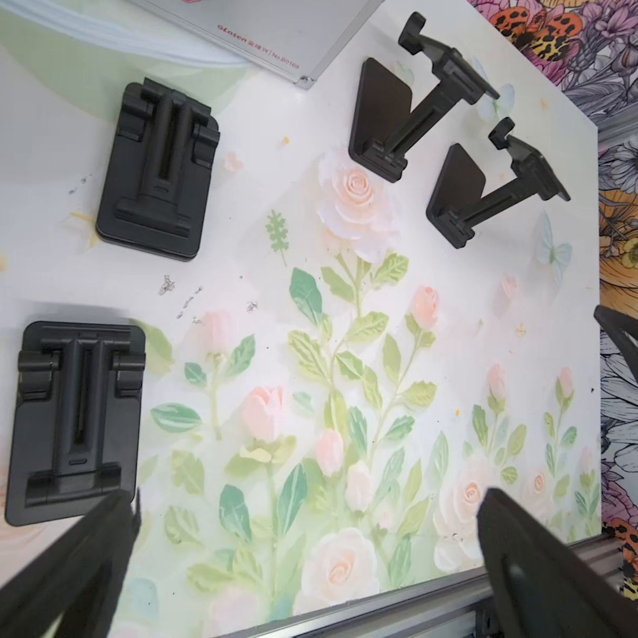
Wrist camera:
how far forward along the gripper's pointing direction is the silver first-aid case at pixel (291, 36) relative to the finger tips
~294 millimeters
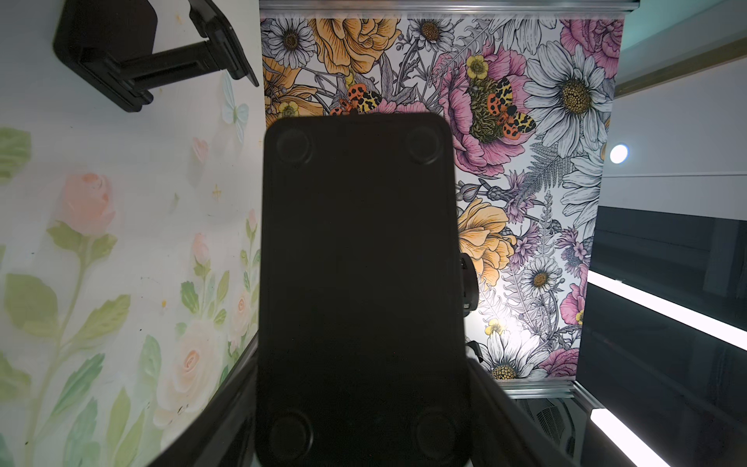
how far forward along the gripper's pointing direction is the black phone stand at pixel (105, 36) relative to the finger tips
~207 millimeters
